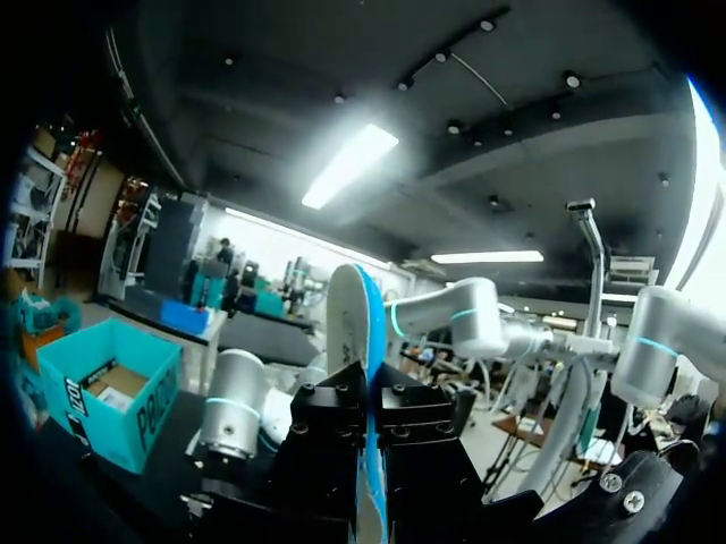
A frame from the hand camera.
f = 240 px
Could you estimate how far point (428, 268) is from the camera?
Depth: 4.93 m.
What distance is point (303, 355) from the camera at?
The depth is 1.54 m.
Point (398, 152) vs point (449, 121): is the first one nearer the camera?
nope
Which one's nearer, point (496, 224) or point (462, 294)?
Point (462, 294) is nearer the lens.
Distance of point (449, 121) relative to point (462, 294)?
~2.14 m
